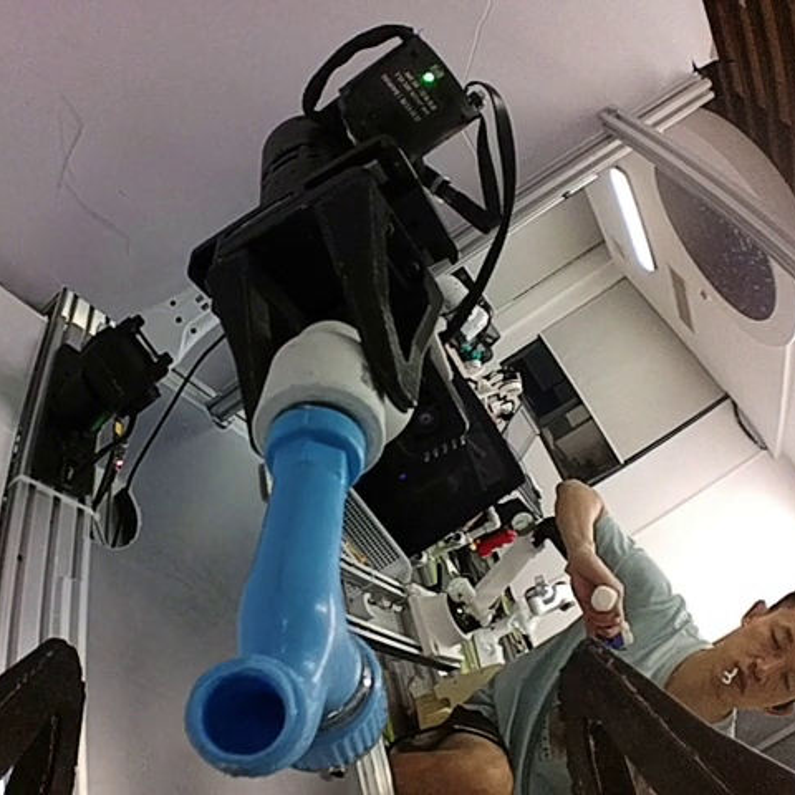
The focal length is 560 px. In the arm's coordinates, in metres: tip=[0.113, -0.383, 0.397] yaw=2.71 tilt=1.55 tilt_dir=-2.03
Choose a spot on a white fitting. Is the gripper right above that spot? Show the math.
White fitting: pixel (320, 368)
Going straight down, the gripper lands at: (321, 676)
Offset right in the image ≈ -0.019 m
Offset up in the image ≈ 0.080 m
Image right, in the arm's axes = (cos(yaw), sin(yaw)) = (cos(2.71), sin(2.71)) = (-0.908, 0.418)
Image up, in the arm's axes = (-sin(yaw), cos(yaw)) = (-0.418, -0.908)
Move = offset right × image right + offset up × image up = -0.019 × (-0.908, 0.418) + 0.080 × (-0.418, -0.908) = (-0.016, -0.081) m
New position = tip + move = (0.113, -0.383) + (-0.016, -0.081) = (0.097, -0.464) m
Length of the move = √((-0.016)² + (-0.081)²) = 0.083 m
Lined up (within 0.02 m)? 0.083 ≥ 0.02, so no
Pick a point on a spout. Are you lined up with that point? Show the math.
Spout: pixel (298, 703)
Going straight down, the gripper lands at: (321, 676)
Offset right in the image ≈ -0.007 m
Offset up in the image ≈ -0.009 m
Image right, in the arm's axes = (cos(yaw), sin(yaw)) = (cos(2.71), sin(2.71)) = (-0.908, 0.418)
Image up, in the arm's axes = (-sin(yaw), cos(yaw)) = (-0.418, -0.908)
Move = offset right × image right + offset up × image up = -0.007 × (-0.908, 0.418) + (-0.009) × (-0.418, -0.908) = (0.010, 0.005) m
New position = tip + move = (0.113, -0.383) + (0.010, 0.005) = (0.123, -0.378) m
Length of the move = √(0.010² + 0.005²) = 0.011 m
Lined up (within 0.02 m)? 0.011 < 0.02, so yes
